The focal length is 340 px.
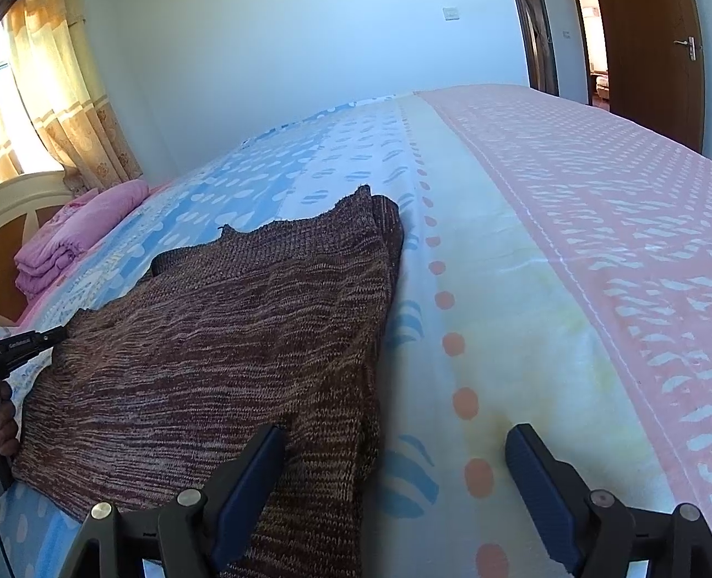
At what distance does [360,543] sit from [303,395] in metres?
0.063

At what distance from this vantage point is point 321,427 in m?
0.109

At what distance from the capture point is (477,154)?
1.115ft

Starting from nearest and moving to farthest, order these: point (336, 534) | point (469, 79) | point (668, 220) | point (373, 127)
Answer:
point (336, 534)
point (668, 220)
point (373, 127)
point (469, 79)

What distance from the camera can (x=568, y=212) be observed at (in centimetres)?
20.7

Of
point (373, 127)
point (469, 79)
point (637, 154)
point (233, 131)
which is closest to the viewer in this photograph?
point (637, 154)

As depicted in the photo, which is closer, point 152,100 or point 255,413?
point 255,413

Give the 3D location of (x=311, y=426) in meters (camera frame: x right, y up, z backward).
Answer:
(-0.016, -0.048, -0.111)

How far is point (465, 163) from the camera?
1.058 ft

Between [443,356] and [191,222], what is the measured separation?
48.2cm

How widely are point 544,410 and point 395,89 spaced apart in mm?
2131

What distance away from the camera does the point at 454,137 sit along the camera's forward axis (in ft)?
1.357

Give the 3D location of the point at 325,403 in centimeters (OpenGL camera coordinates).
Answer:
(-1.1, -4.1, -11.6)

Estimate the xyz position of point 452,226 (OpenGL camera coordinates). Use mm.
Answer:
(66, 45, -228)

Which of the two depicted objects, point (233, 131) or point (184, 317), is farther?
point (233, 131)

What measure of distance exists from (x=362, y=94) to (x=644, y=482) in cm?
217.1

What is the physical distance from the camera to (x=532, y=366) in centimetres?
12.2

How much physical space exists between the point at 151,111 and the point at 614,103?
10.741ft

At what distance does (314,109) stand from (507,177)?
6.439 feet

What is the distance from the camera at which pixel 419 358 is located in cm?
14.3

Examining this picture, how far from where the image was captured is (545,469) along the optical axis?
0.228 feet

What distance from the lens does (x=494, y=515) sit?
82 mm

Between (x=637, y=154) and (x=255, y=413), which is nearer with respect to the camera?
(x=255, y=413)
